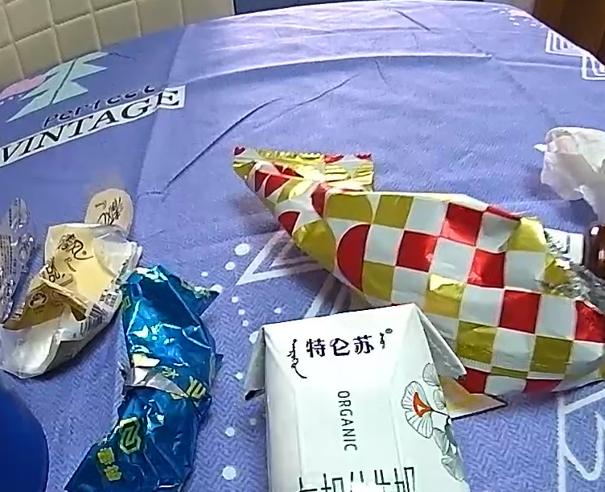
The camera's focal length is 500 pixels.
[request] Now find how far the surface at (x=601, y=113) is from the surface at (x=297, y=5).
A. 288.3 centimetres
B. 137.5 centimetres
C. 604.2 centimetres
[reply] A.
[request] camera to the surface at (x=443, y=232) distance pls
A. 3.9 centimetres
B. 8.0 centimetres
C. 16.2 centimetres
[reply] C.
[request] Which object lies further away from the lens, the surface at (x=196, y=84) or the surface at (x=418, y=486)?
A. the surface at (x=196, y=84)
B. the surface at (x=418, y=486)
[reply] A.
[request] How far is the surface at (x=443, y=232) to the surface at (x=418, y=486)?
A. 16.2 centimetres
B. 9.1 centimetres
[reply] B.
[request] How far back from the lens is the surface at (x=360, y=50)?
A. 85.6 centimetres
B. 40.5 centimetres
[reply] B.
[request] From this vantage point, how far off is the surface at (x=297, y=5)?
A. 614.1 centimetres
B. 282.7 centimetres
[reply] B.
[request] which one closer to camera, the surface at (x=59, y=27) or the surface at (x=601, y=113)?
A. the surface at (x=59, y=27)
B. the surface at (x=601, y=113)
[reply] B.
